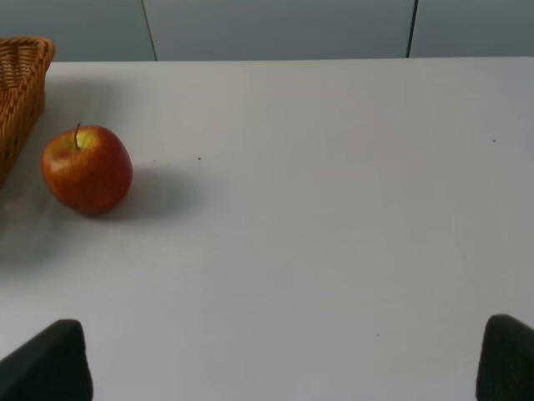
Q1. Would you mind estimating how wide the apple is?
(1) 15.9 cm
(2) 7.8 cm
A1. 2

